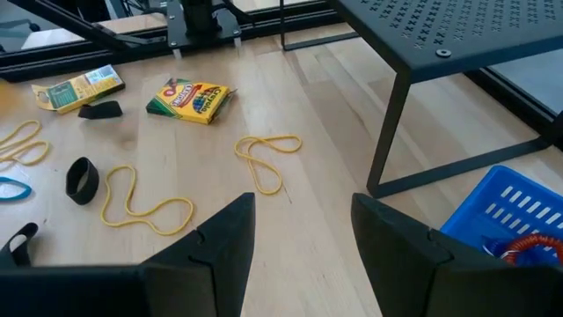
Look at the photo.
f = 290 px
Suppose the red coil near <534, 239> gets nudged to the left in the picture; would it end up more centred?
yes

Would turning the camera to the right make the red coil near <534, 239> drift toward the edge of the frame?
no

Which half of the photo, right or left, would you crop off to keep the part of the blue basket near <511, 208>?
left

